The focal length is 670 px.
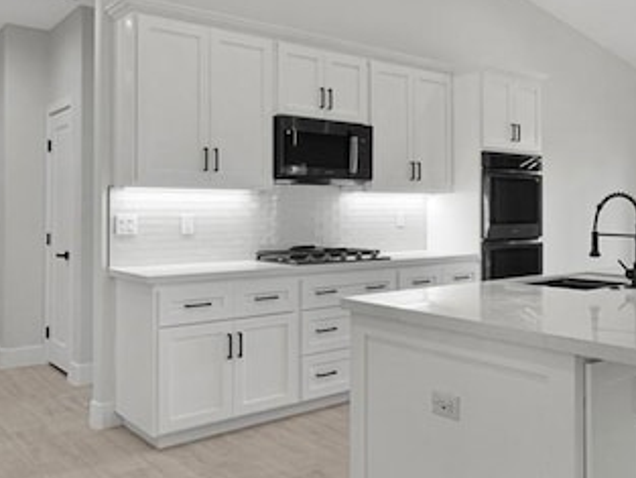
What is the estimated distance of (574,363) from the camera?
172cm

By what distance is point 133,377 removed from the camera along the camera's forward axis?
394 cm

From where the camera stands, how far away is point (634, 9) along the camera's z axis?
19.8ft

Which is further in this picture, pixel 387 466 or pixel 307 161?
pixel 307 161

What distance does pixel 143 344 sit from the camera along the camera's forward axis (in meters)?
3.82

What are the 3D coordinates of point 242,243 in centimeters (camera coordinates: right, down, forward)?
(-49, 2, 462)

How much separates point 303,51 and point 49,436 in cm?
272

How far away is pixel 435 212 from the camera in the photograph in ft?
18.0

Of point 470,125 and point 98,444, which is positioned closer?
point 98,444

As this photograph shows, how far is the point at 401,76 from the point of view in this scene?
4884mm

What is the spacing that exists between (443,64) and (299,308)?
2328mm

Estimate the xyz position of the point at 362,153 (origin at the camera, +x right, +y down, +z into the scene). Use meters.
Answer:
(0.32, -0.60, 4.63)

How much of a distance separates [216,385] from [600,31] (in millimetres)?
5428

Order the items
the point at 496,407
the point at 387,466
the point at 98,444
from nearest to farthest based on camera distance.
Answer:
the point at 496,407 < the point at 387,466 < the point at 98,444

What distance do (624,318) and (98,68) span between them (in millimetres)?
3302

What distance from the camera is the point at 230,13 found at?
4.53 m

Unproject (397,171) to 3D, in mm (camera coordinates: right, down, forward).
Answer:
(595, -499, 4892)

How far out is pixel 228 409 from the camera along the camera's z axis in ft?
12.7

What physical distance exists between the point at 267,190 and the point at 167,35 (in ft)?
3.98

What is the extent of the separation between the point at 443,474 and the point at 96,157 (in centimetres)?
285

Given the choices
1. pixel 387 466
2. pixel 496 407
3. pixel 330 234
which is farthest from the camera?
pixel 330 234

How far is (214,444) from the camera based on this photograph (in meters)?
3.77

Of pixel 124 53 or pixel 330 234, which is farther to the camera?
pixel 330 234
